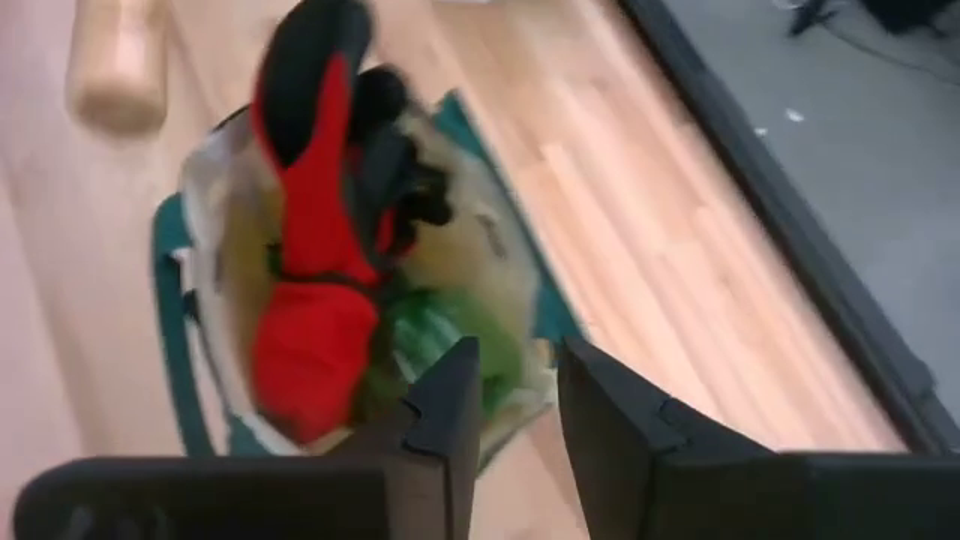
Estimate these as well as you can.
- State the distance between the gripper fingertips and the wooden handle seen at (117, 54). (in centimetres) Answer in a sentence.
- I'd put it at 43.4 cm.
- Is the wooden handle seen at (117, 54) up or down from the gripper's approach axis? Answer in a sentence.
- Go up.
